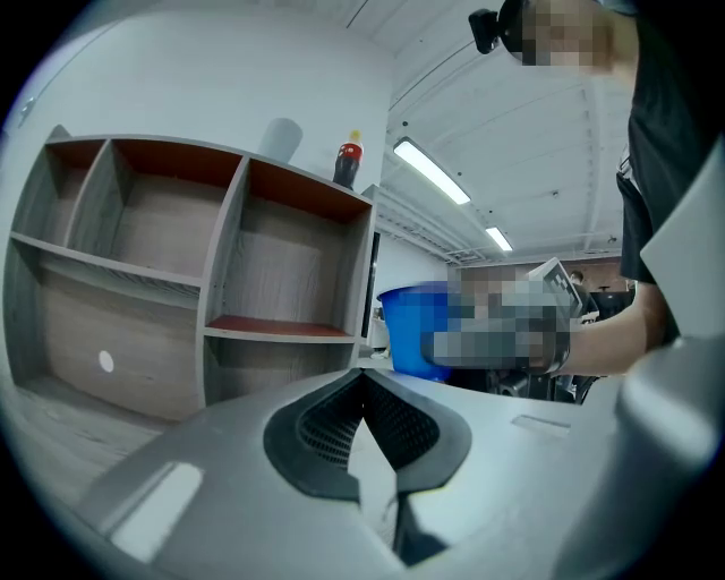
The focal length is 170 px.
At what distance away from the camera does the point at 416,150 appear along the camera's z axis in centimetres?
126.7

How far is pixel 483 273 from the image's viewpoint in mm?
4446

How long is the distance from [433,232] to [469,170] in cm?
198.0

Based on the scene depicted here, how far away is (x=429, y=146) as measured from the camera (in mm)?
1583

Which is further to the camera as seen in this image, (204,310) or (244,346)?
(244,346)

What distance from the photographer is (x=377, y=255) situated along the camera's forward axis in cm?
375.4

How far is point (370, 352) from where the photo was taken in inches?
126.81

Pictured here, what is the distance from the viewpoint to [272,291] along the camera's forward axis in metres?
0.35

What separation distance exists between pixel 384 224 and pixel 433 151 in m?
1.97

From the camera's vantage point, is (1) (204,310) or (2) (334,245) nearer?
(1) (204,310)

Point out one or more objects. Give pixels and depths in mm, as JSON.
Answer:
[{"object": "shelf", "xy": [227, 283], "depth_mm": 294}]

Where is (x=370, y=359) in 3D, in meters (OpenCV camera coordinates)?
(0.148, 1.347, 3.043)

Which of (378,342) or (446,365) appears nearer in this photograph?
(446,365)

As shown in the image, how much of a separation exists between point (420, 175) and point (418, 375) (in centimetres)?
267.1

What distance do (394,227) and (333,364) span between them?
3.76 meters

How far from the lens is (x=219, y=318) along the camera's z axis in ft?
0.82

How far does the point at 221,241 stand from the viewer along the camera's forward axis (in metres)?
0.21

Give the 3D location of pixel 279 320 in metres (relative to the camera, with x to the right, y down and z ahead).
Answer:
(-0.186, 0.073, 0.356)
